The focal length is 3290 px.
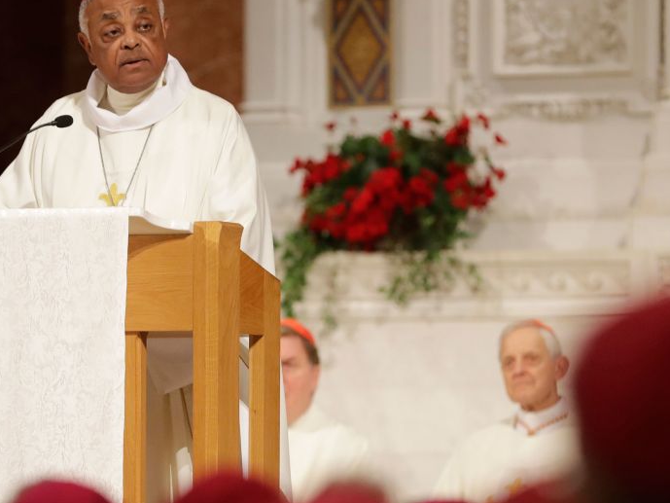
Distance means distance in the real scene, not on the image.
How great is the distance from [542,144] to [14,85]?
9.47ft

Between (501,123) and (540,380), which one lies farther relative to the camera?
(501,123)

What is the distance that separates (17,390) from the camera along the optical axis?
7.90 meters

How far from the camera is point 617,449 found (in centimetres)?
247

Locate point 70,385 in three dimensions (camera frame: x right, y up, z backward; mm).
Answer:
(-632, -321, -7847)

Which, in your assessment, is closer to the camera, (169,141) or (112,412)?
(112,412)

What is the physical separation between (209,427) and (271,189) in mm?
9920

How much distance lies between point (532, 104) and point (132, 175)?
293 inches

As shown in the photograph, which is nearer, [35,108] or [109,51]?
[109,51]

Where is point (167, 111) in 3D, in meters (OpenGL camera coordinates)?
(-0.51, 0.43, -10.02)

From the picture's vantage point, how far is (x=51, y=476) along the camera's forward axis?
300 inches

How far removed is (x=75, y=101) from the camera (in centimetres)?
1042

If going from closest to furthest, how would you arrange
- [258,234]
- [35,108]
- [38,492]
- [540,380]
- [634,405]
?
1. [634,405]
2. [38,492]
3. [258,234]
4. [540,380]
5. [35,108]

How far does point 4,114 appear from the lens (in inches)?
693

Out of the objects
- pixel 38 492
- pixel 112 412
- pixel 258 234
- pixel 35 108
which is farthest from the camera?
pixel 35 108

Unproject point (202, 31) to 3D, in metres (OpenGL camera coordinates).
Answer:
(-0.74, 1.24, -18.52)

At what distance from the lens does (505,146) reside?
1716 centimetres

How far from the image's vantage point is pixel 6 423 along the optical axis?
25.9 feet

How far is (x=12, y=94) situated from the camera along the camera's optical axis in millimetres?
17706

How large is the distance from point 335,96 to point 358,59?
24cm

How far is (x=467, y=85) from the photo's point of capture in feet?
57.3

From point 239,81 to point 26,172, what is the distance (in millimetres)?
8252

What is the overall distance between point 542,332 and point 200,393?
189 inches
